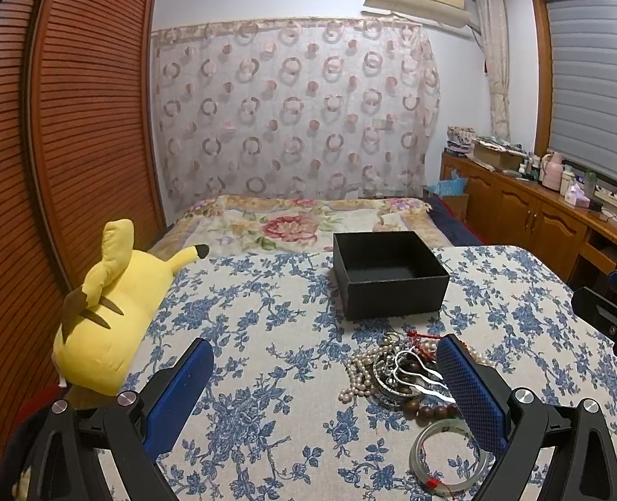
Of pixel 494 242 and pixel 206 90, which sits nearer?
pixel 494 242

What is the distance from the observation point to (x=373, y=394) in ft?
0.76

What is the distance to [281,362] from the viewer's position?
27.2 cm

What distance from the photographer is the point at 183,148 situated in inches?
77.28

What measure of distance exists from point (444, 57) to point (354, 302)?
2.46 metres

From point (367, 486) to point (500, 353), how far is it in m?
0.22

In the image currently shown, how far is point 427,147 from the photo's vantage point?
2.09m

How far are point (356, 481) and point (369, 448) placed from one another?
0.03 metres

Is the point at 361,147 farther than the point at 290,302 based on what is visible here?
Yes

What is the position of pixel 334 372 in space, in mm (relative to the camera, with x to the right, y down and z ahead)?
(25, 121, 259)

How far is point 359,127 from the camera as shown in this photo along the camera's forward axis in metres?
2.01

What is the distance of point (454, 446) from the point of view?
16.9 centimetres

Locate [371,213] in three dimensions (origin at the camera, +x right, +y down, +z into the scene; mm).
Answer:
(322, -190, 1393)

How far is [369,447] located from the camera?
183 mm

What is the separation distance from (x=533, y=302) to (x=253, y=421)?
419 mm

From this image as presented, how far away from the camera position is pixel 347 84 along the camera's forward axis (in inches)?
72.91

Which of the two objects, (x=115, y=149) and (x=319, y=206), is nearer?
(x=115, y=149)

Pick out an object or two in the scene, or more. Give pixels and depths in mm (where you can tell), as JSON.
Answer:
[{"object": "pale jade bangle", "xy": [450, 456]}, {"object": "wooden wardrobe", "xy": [55, 134]}, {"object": "cluttered wooden cabinet", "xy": [542, 211], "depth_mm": 1112}, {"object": "floral-cloth table", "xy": [258, 337], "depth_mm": 304}, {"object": "bed", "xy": [308, 220], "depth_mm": 1331}, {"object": "yellow plush toy", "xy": [104, 314], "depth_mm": 445}]
